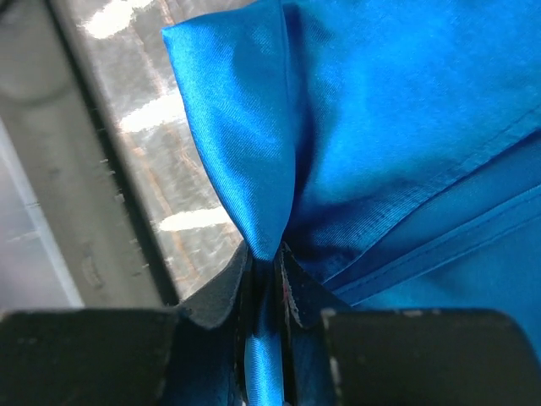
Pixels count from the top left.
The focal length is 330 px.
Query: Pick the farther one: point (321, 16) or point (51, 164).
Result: point (51, 164)
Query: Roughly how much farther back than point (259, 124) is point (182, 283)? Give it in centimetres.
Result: roughly 9.9 centimetres
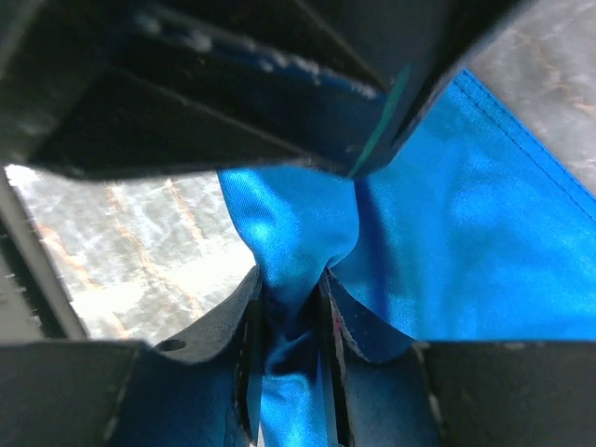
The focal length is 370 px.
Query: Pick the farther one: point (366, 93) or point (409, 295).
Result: point (409, 295)
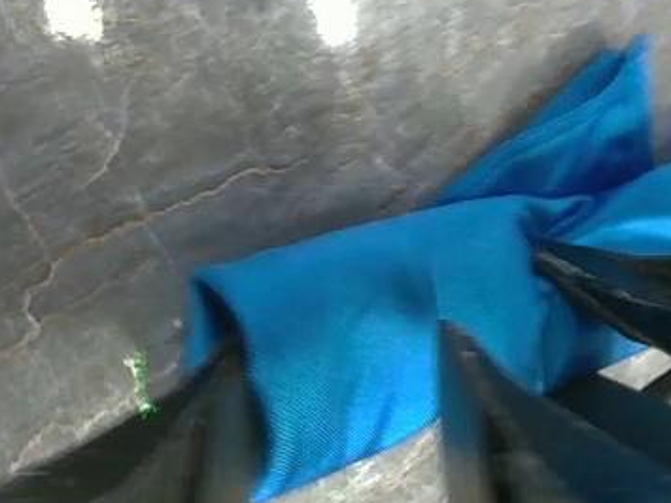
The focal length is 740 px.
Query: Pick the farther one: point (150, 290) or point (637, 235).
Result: point (637, 235)
